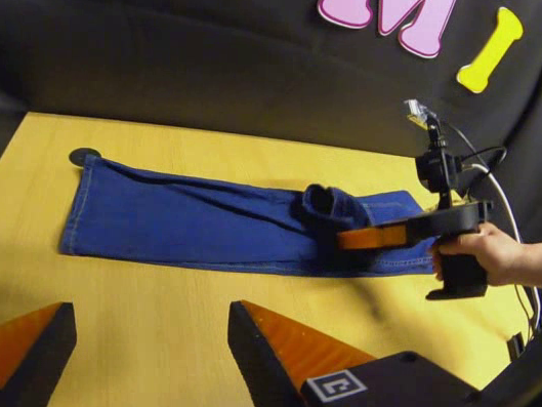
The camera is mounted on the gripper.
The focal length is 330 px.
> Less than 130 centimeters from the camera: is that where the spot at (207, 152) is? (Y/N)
Y
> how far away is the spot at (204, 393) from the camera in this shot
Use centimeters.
27.4 centimeters
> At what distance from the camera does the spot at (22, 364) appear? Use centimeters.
7.5 centimeters
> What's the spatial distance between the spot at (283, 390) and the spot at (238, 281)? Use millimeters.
309 millimeters
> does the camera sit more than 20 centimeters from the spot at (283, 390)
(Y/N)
N
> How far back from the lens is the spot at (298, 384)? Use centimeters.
9.0 centimeters
